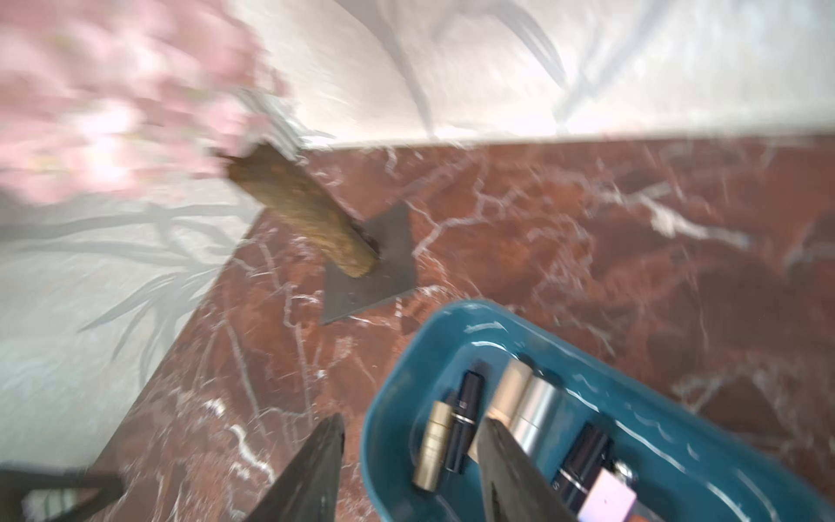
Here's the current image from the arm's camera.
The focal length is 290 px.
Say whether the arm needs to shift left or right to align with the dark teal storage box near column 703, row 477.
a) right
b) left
a
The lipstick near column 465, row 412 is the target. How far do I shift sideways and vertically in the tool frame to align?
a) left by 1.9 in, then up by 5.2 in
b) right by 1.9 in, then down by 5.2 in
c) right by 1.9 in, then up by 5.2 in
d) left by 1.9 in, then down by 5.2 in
b
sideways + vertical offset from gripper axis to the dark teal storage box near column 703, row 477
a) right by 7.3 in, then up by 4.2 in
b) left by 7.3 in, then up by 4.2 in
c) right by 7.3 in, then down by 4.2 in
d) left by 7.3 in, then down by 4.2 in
c
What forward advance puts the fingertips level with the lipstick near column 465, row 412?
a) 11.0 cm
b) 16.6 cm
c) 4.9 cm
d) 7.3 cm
a
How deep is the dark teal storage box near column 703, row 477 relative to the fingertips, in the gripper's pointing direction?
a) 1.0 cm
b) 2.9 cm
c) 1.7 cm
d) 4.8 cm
d
